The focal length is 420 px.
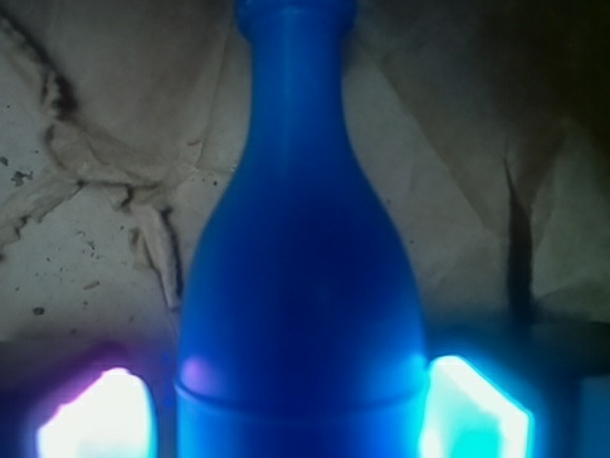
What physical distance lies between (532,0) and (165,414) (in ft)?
0.351

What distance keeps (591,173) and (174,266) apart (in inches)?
3.21

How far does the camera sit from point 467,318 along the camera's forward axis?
3.28 inches

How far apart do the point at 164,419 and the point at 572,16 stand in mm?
112

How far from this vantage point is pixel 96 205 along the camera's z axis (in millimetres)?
73

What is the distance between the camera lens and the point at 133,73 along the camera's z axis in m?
0.071

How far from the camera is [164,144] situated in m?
0.074

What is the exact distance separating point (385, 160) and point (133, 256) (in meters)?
0.051

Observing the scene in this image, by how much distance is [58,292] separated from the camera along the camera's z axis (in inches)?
2.84

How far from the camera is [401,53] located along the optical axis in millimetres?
79

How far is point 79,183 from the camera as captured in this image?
7.2cm

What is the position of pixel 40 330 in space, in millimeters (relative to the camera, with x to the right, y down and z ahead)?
(-49, 19, 72)

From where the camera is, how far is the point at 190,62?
0.240 ft

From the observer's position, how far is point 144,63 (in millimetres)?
72

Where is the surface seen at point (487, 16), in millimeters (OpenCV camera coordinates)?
(35, -40, 78)

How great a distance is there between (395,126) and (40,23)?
0.225 ft

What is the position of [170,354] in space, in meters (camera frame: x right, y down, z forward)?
(-0.025, 0.024, 0.077)

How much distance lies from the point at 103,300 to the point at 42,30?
0.166 feet
